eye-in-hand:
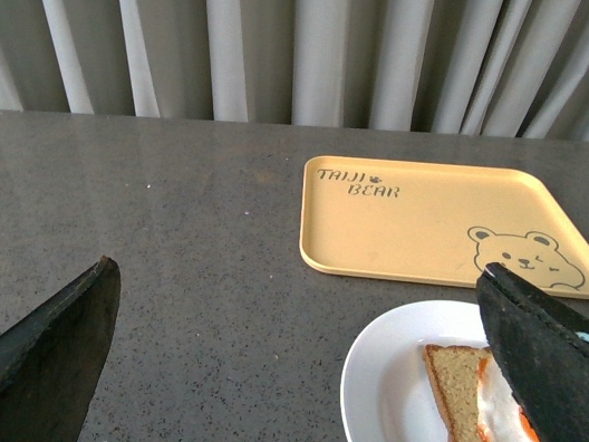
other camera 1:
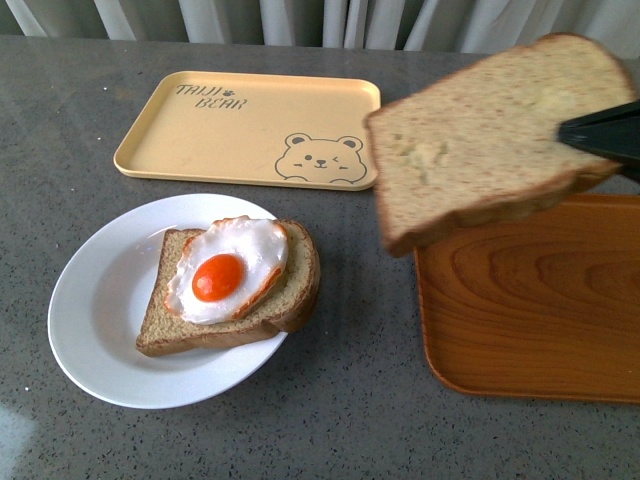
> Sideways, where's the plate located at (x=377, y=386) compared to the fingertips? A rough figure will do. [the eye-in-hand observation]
Right: 0.08 meters
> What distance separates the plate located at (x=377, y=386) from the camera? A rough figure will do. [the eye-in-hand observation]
0.32 meters
